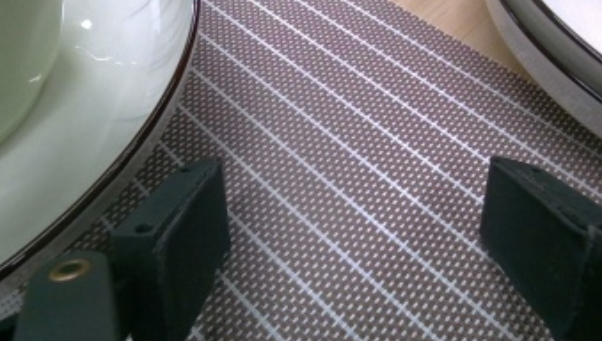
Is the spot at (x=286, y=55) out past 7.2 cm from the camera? Yes.
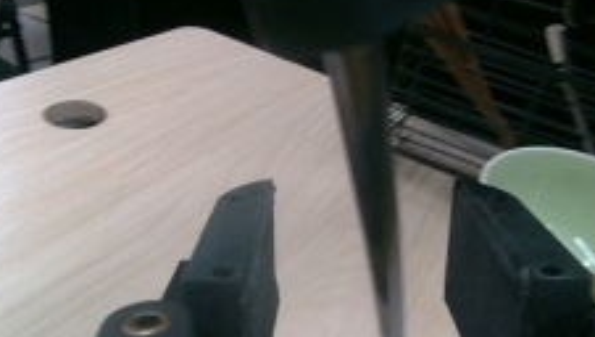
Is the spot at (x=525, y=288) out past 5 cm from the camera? Yes.
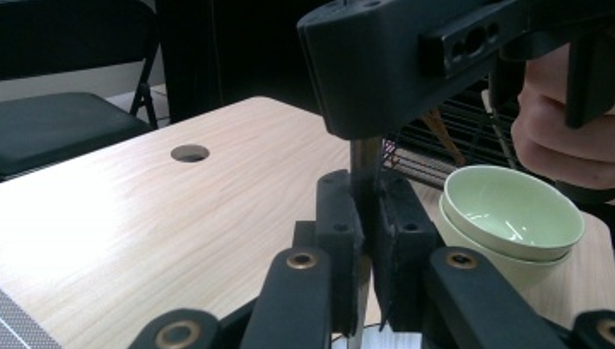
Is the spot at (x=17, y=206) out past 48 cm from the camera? No.
